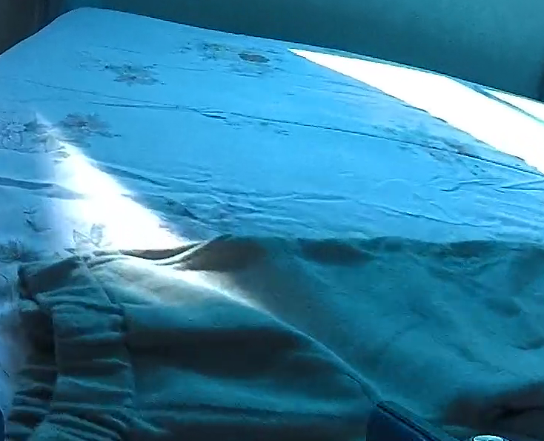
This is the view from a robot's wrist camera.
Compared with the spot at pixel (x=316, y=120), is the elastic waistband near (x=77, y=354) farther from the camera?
no

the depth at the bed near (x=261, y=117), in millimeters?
The camera is 764 mm from the bed near (x=261, y=117).

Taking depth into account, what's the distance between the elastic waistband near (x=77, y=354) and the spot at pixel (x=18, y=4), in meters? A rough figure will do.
It comes to 1.56 m.

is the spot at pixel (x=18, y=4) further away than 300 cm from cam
no

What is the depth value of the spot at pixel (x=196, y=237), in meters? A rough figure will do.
It's 0.48 m away.

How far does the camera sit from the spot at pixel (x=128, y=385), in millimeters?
It's 304 mm away.

